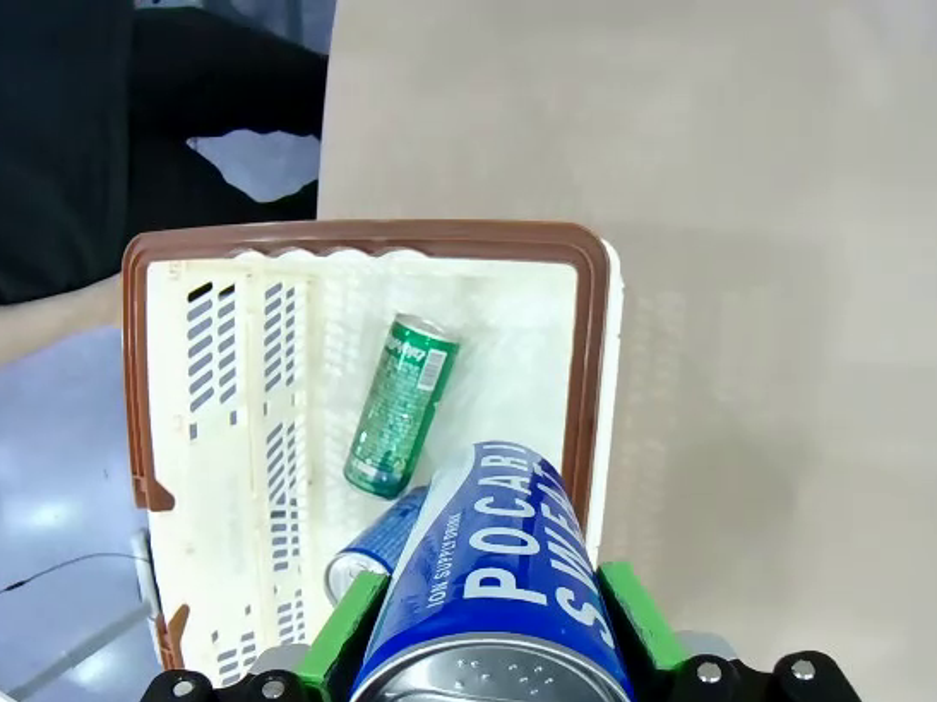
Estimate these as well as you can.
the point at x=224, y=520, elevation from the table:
12.9 cm
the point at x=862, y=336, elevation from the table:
0.0 cm
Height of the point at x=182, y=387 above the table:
16.4 cm
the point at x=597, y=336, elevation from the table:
20.2 cm
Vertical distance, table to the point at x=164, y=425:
18.3 cm
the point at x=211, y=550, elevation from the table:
14.5 cm
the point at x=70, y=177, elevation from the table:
3.6 cm
